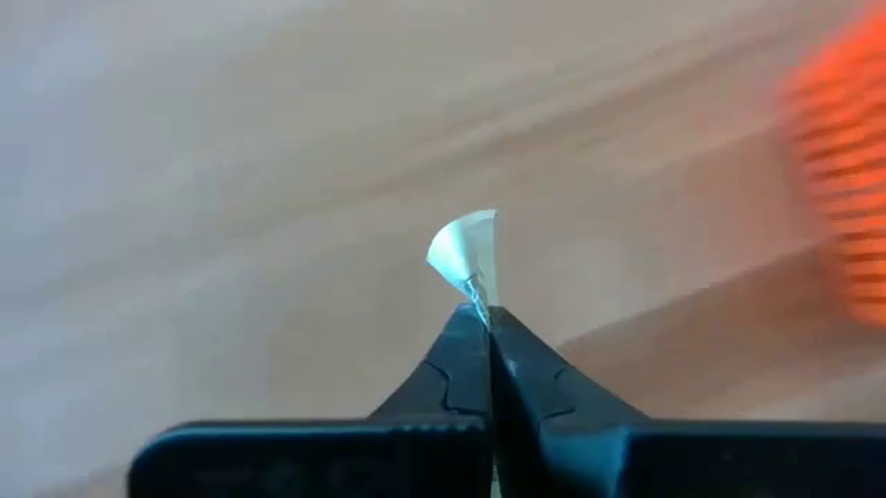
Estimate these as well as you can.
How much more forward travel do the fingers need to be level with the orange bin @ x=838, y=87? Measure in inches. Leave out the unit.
2.1

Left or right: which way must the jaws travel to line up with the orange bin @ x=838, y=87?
right

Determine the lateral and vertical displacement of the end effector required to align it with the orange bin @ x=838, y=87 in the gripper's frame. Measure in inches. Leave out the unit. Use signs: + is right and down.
4.4, -2.2

